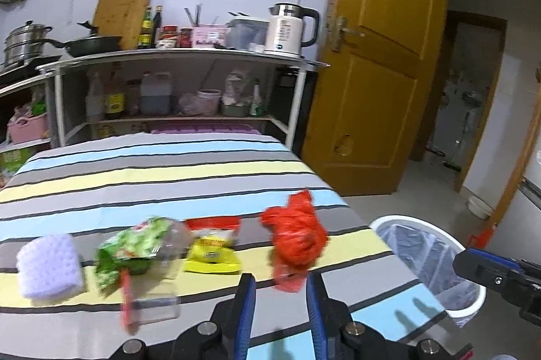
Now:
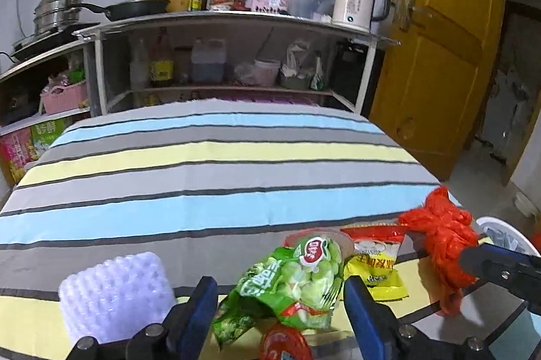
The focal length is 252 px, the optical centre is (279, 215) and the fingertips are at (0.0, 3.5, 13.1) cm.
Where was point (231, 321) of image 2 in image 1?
[105, 272]
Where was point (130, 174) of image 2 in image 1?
[70, 194]
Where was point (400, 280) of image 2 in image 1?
[237, 259]
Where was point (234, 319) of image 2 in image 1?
[107, 271]
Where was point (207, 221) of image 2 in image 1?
[112, 222]
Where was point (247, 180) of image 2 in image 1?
[147, 195]
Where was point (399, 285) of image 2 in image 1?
[237, 263]
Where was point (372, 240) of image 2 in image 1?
[210, 228]
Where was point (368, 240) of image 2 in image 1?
[208, 228]
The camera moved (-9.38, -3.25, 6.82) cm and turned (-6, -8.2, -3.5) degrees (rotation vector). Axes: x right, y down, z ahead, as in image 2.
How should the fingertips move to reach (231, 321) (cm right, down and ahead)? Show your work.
Same point in image 1: (105, 272)
Lens distortion: large, but it has little effect on this depth
Without the rotation = (105, 272) rotated by (6, 8.2, 3.5) degrees = (154, 233)
Shift in y = 233 - 321 = -88 px
Pixels from centre = 233 - 215 = 18 px
Depth = (focal length * move down - pixels from centre * move ahead) / shift = (252 * (-3.25) - 18 * 6.82) / (-88) = (-819 - 122.76) / (-88) = -941.76 / (-88) = 10.7 cm
Right of the camera: about -2.2 cm
Down from the camera: about 4.9 cm
From the fingertips = (right, down, depth) - fingertips = (-2.2, 4.9, 10.7) - (0.0, 3.5, 13.1) = (-2.2, 1.4, -2.4) cm
Would closing now pinch that exact spot? maybe
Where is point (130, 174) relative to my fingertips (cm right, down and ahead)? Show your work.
Same point in image 1: (70, 194)
Lens distortion: too large to triangulate
Depth: about 22.7 cm
Right of the camera: about -15.5 cm
Down from the camera: about -4.2 cm
From the fingertips = (right, down, depth) - fingertips = (-15.5, -4.2, 22.7) - (0.0, 3.5, 13.1) = (-15.5, -7.7, 9.6) cm
Would closing now pinch that exact spot? no
